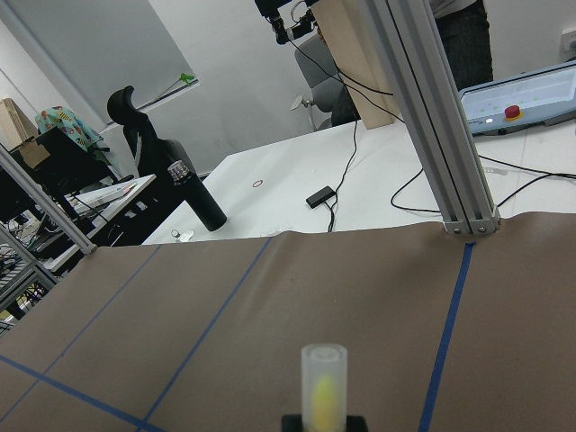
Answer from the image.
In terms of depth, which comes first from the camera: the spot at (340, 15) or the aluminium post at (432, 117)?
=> aluminium post at (432, 117)
